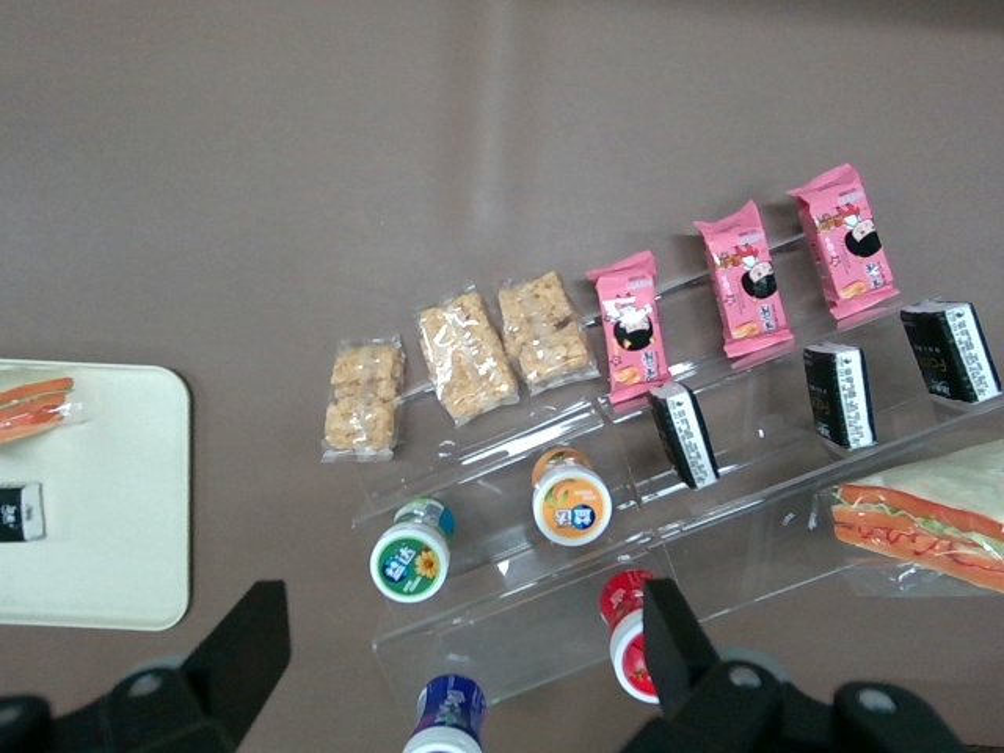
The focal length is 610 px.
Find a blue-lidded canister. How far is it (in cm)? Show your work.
Position in the image: (449, 714)
Opposite edges: (418, 713), (485, 713)
Span in the image = 485 - 418 = 67 px
Actual span ≈ 4.8 cm
Distance from the camera = focal length × actual span / span in the image = 610 × 4.8 / 67 = 43.7 cm
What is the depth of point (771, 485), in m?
0.578
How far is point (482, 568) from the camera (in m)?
0.600
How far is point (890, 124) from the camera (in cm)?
56.1
